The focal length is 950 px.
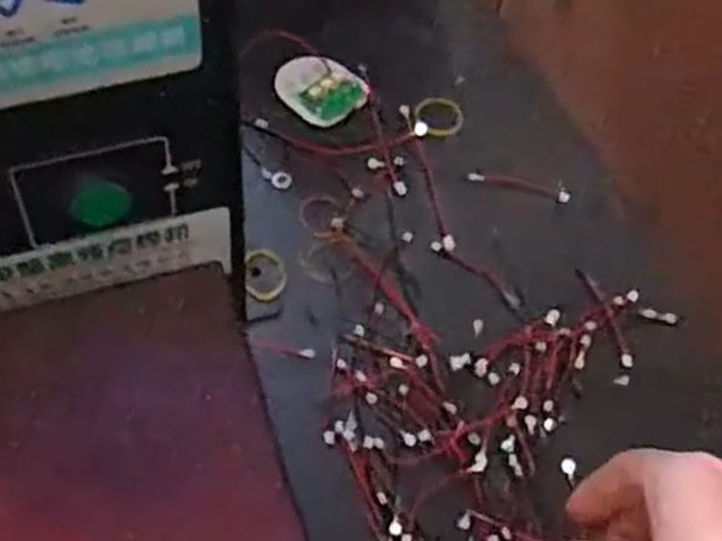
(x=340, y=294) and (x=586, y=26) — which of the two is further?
(x=586, y=26)

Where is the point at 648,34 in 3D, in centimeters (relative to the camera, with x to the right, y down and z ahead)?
(28.3, -23.5, 97.3)

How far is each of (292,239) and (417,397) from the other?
121 millimetres

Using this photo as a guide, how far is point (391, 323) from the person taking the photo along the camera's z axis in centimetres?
52.5

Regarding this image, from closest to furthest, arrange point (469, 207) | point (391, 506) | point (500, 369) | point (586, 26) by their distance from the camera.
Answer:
point (391, 506), point (500, 369), point (469, 207), point (586, 26)

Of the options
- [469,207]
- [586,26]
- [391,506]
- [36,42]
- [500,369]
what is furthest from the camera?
[586,26]

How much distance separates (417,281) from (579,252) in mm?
94

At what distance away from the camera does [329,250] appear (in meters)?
0.551

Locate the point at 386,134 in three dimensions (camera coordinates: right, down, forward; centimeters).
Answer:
(1.6, -8.6, 60.2)

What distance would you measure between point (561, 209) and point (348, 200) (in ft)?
0.409

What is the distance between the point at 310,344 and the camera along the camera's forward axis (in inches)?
20.10

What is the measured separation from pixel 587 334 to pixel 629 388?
0.115ft

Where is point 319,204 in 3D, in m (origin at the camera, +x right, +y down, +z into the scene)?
(-0.025, -0.039, 0.570)

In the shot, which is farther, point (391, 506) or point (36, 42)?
point (391, 506)

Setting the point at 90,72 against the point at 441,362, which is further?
the point at 441,362

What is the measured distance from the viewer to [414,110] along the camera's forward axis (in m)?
0.610

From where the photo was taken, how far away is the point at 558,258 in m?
0.554

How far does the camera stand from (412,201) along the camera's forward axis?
0.575 m

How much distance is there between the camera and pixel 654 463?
36.9 centimetres

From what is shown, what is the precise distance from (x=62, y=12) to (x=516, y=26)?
853 millimetres

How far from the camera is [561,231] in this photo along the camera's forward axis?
0.565 m

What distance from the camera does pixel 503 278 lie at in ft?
1.792

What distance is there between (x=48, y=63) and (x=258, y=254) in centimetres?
23.0
